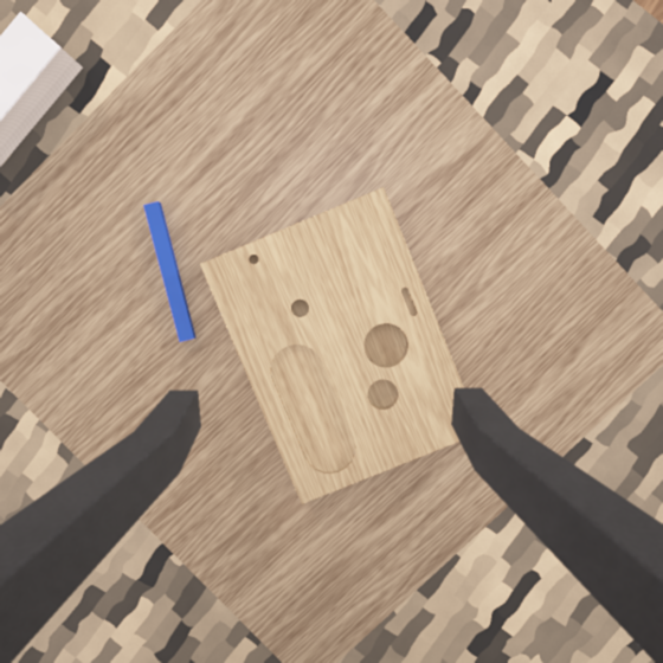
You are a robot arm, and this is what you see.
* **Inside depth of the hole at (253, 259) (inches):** 0.3
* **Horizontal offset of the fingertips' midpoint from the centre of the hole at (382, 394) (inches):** 1.9
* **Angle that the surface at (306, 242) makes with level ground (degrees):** 0
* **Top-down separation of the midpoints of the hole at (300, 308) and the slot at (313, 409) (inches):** 2.8
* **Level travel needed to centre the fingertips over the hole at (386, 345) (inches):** 1.5
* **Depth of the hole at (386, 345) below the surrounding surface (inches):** 0.5
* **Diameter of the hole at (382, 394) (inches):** 0.8
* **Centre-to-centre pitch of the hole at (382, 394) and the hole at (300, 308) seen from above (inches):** 3.3
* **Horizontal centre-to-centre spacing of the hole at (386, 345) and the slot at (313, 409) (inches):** 2.7
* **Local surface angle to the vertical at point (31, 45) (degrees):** 90
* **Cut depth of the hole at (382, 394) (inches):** 0.4
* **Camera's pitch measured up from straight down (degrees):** 4
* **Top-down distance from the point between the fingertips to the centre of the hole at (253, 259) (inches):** 3.1
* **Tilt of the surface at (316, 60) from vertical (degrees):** 90
